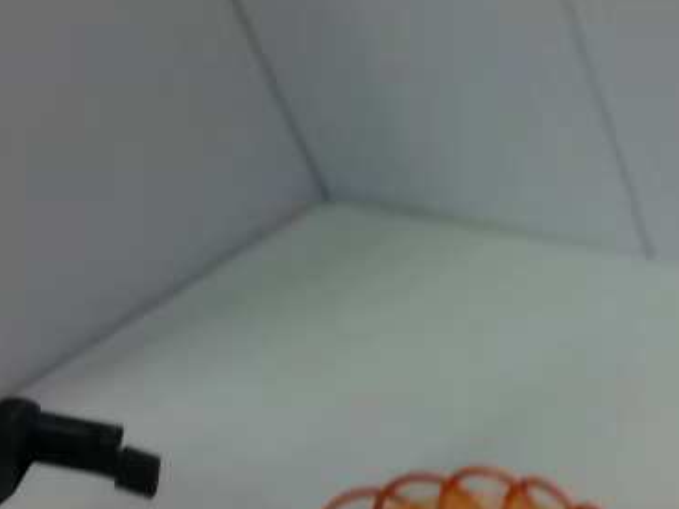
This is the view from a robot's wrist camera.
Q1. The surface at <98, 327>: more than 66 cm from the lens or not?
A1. yes

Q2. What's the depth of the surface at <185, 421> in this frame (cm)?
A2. 74.1 cm

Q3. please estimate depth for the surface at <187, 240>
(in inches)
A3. 38.8 in

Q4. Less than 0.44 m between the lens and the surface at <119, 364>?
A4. no

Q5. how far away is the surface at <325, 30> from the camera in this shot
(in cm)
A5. 85.7 cm

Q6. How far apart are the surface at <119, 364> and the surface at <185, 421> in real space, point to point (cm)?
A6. 16.3 cm

